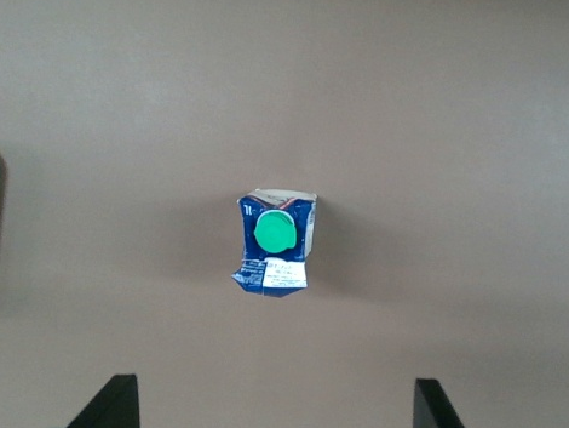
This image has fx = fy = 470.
Give the depth of the spot at pixel (x=312, y=255) relative to the camera.
[A] 135 mm
[B] 355 mm
[C] 574 mm
[D] 219 mm
C
The spot at pixel (x=58, y=15) — depth?
[A] 397 mm
[B] 571 mm
B
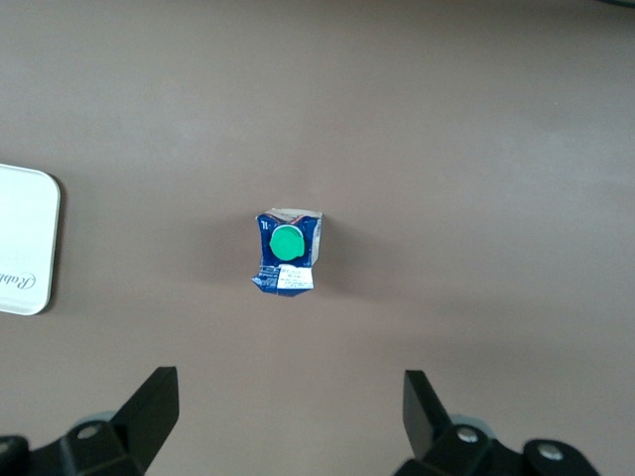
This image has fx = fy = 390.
Give the depth of the spot at pixel (x=540, y=324) relative to the camera.
[A] 579 mm
[B] 287 mm
A
The spot at pixel (x=466, y=149) — depth?
[A] 551 mm
[B] 1154 mm
[C] 381 mm
[D] 797 mm
A
